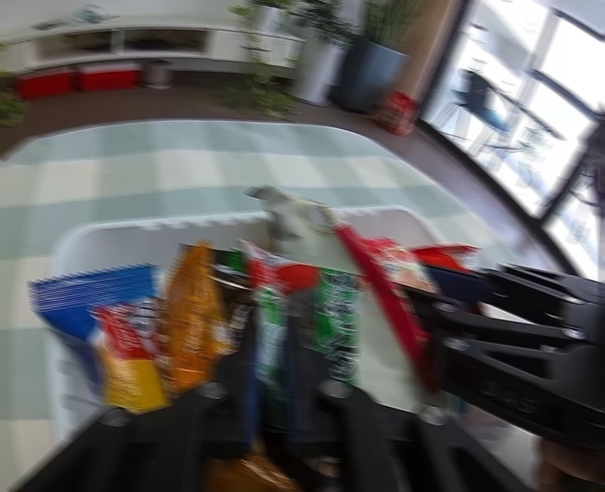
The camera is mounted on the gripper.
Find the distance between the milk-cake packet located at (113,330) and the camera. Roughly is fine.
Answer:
0.1 m
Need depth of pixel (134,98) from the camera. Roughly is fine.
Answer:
1.4 m
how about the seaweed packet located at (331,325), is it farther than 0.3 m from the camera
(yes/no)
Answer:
no
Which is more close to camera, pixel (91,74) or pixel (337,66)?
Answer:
pixel (91,74)
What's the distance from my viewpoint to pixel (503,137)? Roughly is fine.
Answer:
2.3 m
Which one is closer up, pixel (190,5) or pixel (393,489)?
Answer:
pixel (393,489)
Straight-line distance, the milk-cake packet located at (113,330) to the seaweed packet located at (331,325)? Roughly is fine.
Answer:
0.1 m
